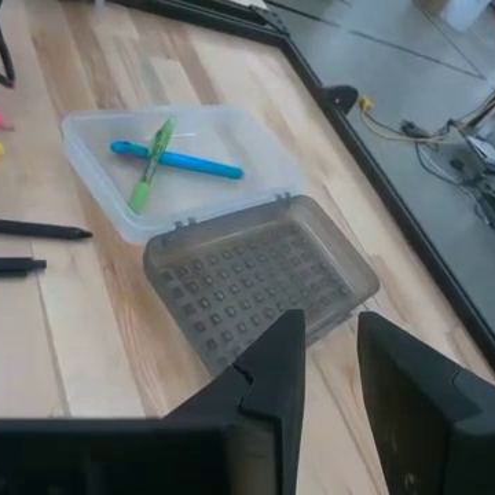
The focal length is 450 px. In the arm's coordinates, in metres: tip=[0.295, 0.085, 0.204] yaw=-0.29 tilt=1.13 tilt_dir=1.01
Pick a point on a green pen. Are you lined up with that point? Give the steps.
Green pen: pixel (165, 132)
Spot straight below the gripper: below the image
Gap right in the image ~ -0.034 m
Gap up in the image ~ 0.316 m
Image right, in the arm's axes = (cos(yaw), sin(yaw)) = (cos(-0.29), sin(-0.29)) = (0.958, -0.286)
Image up, in the arm's axes = (-sin(yaw), cos(yaw)) = (0.286, 0.958)
Move = gap right * image right + gap up * image up = -0.034 * (0.958, -0.286) + 0.316 * (0.286, 0.958) = (0.058, 0.312) m
New position = tip + move = (0.295, 0.085) + (0.058, 0.312) = (0.353, 0.397) m
Length of the move = sqrt(0.058**2 + 0.312**2) = 0.317 m
Lined up (within 0.02 m)? 0.317 >= 0.02, so no
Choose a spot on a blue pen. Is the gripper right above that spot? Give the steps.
Blue pen: pixel (176, 160)
Spot straight below the gripper: below the image
Gap right in the image ~ -0.015 m
Gap up in the image ~ 0.298 m
Image right, in the arm's axes = (cos(yaw), sin(yaw)) = (cos(-0.29), sin(-0.29)) = (0.958, -0.286)
Image up, in the arm's axes = (-sin(yaw), cos(yaw)) = (0.286, 0.958)
Move = gap right * image right + gap up * image up = -0.015 * (0.958, -0.286) + 0.298 * (0.286, 0.958) = (0.071, 0.290) m
New position = tip + move = (0.295, 0.085) + (0.071, 0.290) = (0.366, 0.375) m
Length of the move = sqrt(0.071**2 + 0.290**2) = 0.299 m
Lined up (within 0.02 m)? 0.299 >= 0.02, so no
